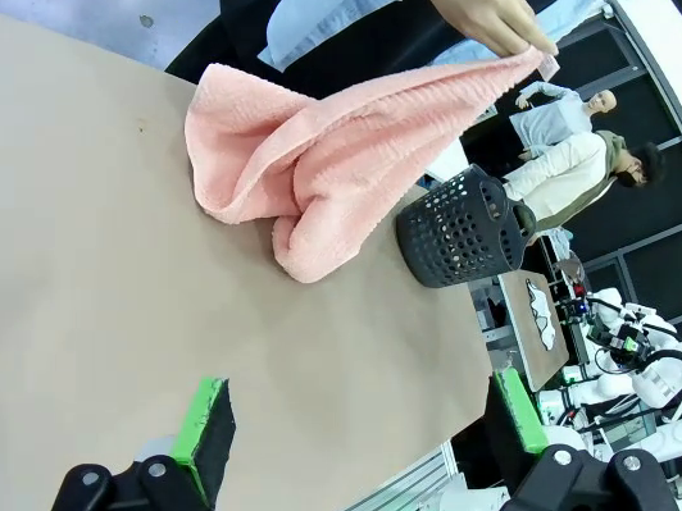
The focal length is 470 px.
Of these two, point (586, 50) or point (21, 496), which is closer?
point (21, 496)

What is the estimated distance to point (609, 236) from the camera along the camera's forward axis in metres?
4.233

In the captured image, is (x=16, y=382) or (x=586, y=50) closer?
(x=16, y=382)

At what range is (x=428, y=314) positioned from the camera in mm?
942

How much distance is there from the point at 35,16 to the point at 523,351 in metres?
2.427

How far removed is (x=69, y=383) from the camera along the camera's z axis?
33.8 cm

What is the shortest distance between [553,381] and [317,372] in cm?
216.2

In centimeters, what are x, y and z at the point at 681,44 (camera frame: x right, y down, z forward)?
(356.5, -225.1, 358.4)

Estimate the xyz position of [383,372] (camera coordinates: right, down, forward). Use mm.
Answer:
(69, 189, 735)

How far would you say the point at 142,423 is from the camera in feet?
1.247

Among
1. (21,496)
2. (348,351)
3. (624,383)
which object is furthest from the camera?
(624,383)

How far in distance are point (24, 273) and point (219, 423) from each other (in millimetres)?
319

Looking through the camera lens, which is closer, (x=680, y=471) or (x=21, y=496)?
(x=21, y=496)

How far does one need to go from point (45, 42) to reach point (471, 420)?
1.007 m

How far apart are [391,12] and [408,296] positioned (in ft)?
1.721

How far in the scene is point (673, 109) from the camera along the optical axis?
3779 mm

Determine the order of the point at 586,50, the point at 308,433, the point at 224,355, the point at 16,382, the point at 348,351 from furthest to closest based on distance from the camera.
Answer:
the point at 586,50
the point at 348,351
the point at 308,433
the point at 224,355
the point at 16,382

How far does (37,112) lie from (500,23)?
0.490 m

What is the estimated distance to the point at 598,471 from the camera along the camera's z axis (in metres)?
0.092

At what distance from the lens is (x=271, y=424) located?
50.5cm

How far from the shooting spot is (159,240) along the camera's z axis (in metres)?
0.472

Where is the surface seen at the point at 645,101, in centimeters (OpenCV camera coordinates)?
(323.2, -165.4, 401.5)

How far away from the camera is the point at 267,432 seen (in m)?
0.496
